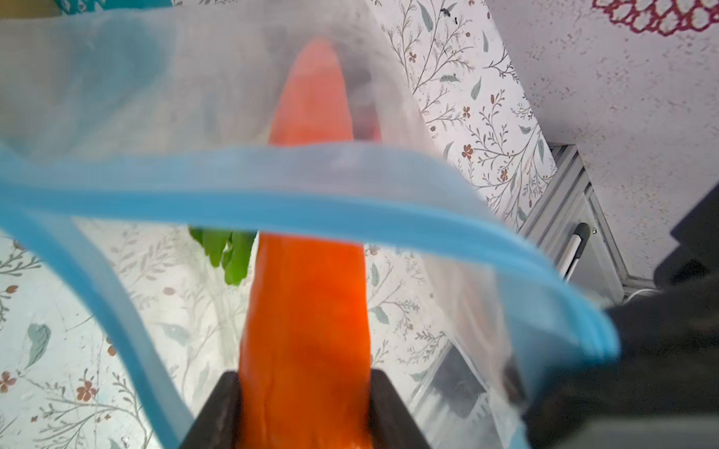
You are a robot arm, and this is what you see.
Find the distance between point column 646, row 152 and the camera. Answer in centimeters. Its depth is about 55 centimeters.
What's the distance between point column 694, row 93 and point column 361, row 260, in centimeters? 56 centimeters
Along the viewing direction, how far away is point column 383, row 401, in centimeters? It's roughly 8 centimeters from the lens.
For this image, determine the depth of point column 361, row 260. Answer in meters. The depth is 0.10 meters.
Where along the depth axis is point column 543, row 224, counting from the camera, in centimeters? Looks like 56 centimeters.
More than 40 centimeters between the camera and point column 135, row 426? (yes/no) No
